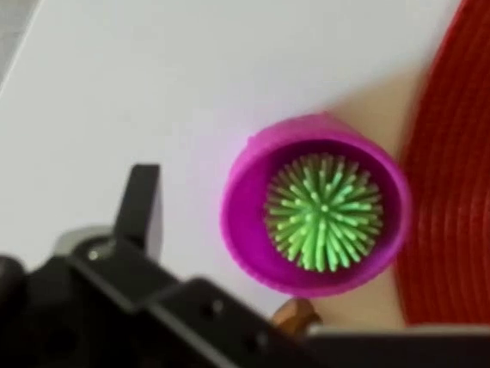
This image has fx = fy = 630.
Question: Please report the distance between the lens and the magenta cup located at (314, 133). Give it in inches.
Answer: roughly 7 in

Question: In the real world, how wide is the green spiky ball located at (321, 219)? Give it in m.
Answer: roughly 0.04 m

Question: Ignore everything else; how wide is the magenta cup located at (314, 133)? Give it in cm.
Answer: roughly 6 cm

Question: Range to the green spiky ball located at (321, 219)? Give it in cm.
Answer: roughly 19 cm

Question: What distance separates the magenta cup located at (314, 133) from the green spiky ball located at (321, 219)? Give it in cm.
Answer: roughly 3 cm

